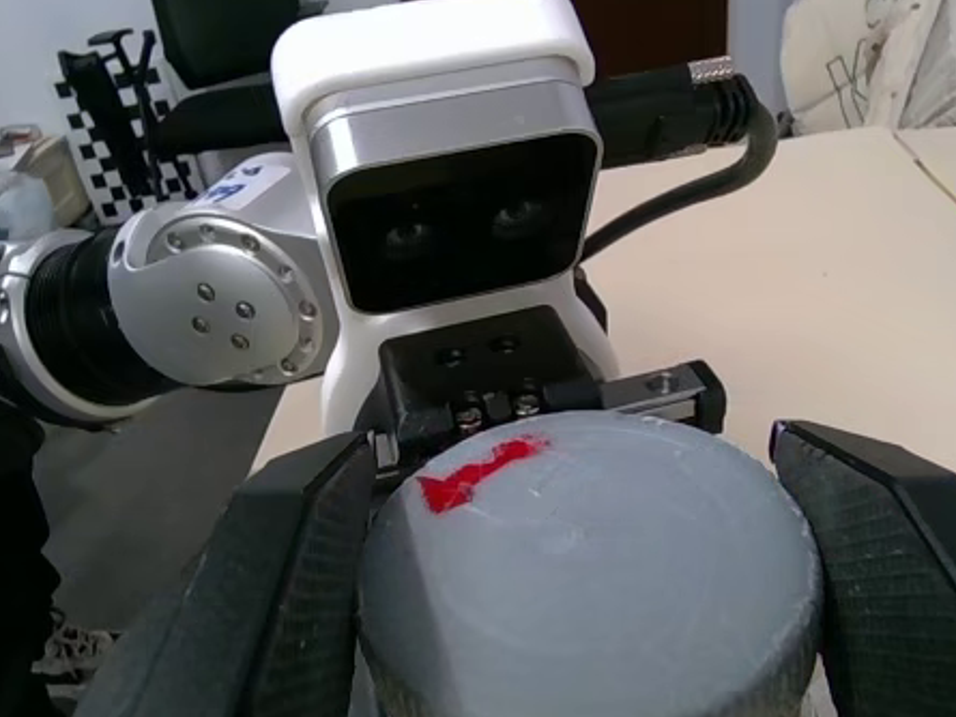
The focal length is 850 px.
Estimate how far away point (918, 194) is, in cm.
56.2
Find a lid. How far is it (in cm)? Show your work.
Location: (589, 595)
Endpoints: (364, 608), (819, 608)
Apparent size = 819 − 364 = 455 px
Physical size ≈ 4.4 cm
Distance from the camera = focal length × physical size ÷ apparent size = 850 × 4.4 ÷ 455 = 8.2 cm
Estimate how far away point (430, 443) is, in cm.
14.2
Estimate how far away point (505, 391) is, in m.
0.148
